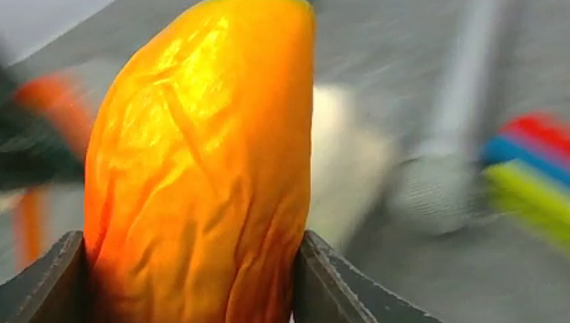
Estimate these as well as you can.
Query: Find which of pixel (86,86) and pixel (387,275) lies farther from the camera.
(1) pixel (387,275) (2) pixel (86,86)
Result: (2)
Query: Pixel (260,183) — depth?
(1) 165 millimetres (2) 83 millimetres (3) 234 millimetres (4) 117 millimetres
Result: (4)
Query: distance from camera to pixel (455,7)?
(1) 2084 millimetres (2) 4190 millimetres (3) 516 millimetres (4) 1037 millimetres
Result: (3)
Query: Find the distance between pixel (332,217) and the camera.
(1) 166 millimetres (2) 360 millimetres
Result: (2)
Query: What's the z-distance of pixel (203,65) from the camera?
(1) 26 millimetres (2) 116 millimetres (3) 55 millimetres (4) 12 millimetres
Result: (2)
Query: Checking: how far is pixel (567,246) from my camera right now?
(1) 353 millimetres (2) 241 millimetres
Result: (1)
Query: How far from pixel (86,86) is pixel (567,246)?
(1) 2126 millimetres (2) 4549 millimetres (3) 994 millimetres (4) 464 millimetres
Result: (4)
